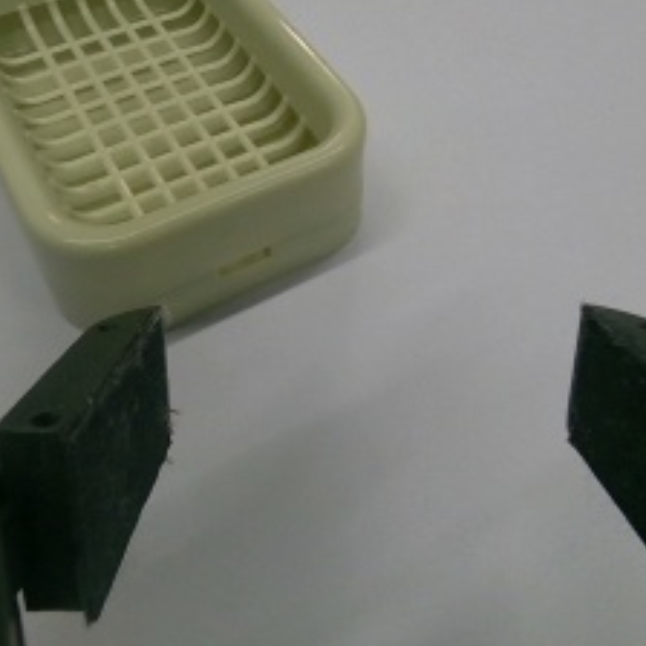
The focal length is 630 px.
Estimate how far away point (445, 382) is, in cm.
15.0
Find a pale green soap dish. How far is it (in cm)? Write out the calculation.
Location: (171, 125)
Edges: (3, 176), (301, 38)
Size in pixels = sqrt((301 - 3)^2 + (176 - 38)^2) = 328 px
Actual size: about 8.4 cm
Depth = focal length * actual size / size in pixels = 630 * 8.4 / 328 = 16.1 cm
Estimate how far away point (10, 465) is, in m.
0.067
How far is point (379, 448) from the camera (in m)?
0.140
